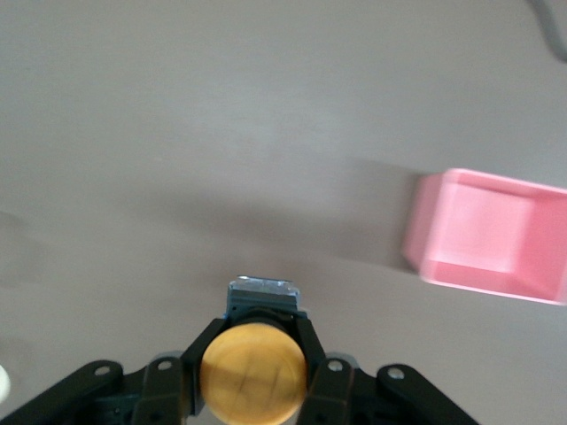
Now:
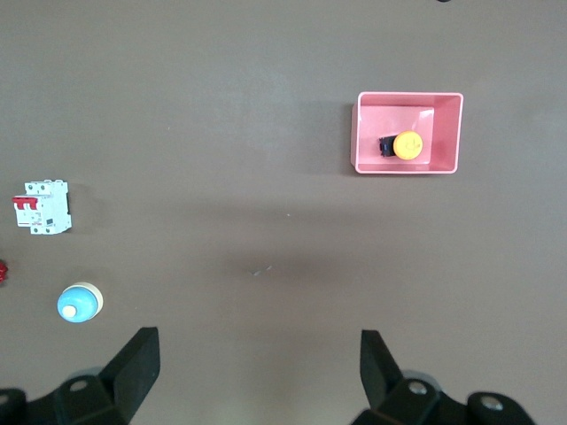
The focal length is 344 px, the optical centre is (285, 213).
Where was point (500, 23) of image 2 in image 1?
out of view
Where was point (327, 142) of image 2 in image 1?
[378, 220]
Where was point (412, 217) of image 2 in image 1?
[471, 338]
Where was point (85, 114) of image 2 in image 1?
[37, 115]
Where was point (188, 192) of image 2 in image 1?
[167, 254]
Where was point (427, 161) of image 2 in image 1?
[505, 268]
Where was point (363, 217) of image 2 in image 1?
[406, 328]
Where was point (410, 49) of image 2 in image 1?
[514, 115]
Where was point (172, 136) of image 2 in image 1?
[160, 171]
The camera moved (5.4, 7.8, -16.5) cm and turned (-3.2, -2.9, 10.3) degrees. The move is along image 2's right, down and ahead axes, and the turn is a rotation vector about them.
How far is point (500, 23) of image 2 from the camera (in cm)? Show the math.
In image 1: out of view, so can't triangulate
Depth by eye ≈ 51.1 cm
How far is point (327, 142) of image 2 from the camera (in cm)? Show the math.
In image 1: (378, 220)
Lens distortion: small
With the camera's turn undone = (378, 220) rotated by (3.2, 2.9, -10.3) degrees = (395, 182)
Parallax in x = 395 - 327 = 68 px
Pixels from centre = 395 - 285 = 110 px
Depth = (focal length × move right - pixels from centre × move ahead) / parallax = (344 × 5.4 - 110 × (-16.5)) / 68 = (1857.6 - (-1815)) / 68 = 3672.6 / 68 = 54.0 cm
